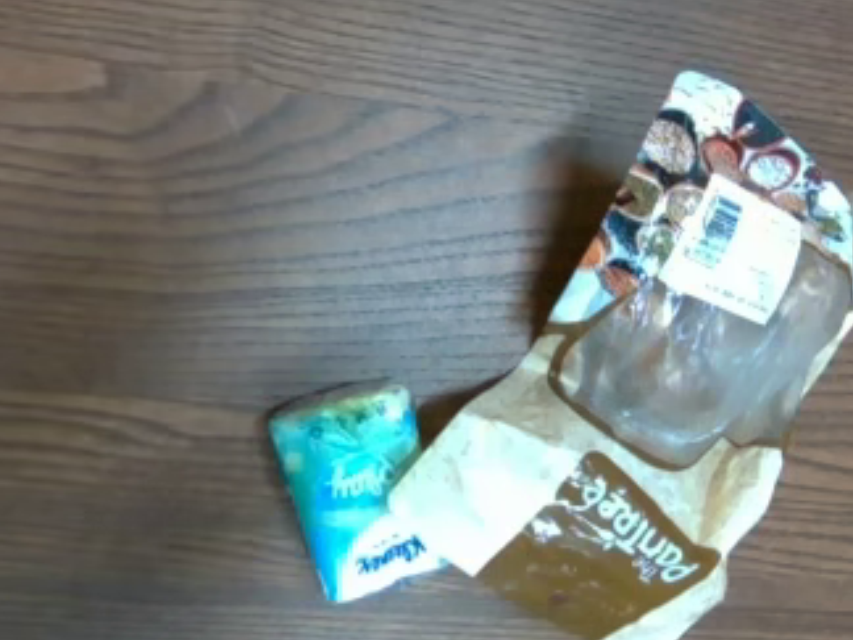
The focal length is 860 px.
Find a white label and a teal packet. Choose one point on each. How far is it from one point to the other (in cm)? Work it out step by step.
White label: at (727, 267), depth ≈ 29.6 cm
Teal packet: at (343, 430), depth ≈ 31.0 cm
Difference across the image ≈ 14.6 cm
Depth difference = 31.0 − 29.6 = 1.4 cm
Total distance = √(difference across the image² + depth difference²) = √(14.6² + 1.4²) = 14.7 cm
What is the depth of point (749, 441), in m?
0.335
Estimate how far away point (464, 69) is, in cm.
33.3
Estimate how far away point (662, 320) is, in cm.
30.6
